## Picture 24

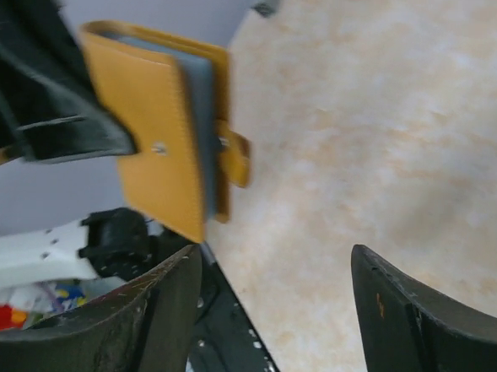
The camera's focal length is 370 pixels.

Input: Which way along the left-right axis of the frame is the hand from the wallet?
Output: Right
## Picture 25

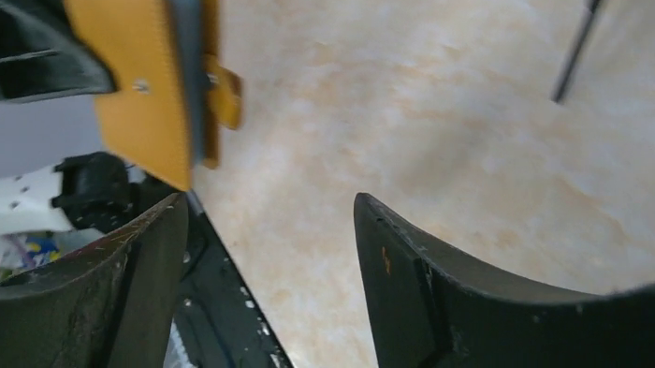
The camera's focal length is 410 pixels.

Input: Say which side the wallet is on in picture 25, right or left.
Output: Left
